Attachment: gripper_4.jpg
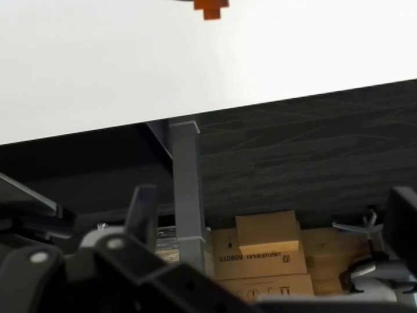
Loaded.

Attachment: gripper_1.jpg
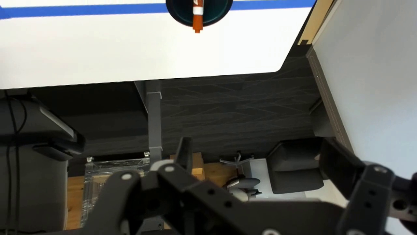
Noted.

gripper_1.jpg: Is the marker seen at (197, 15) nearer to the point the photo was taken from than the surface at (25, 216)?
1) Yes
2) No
1
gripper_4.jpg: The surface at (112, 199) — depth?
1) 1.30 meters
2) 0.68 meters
1
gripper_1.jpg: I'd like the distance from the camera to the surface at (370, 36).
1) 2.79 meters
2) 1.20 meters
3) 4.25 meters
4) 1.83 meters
2
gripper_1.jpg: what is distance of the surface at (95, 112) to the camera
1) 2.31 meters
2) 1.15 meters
2
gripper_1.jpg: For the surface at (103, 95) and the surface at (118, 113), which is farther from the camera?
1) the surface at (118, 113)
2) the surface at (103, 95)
1
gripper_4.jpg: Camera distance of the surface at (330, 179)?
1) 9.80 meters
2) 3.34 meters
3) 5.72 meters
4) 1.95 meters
2
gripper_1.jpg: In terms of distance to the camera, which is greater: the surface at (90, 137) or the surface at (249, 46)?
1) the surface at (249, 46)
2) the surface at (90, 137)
2
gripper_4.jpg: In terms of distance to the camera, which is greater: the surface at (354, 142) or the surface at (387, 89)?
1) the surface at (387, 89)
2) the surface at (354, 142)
2
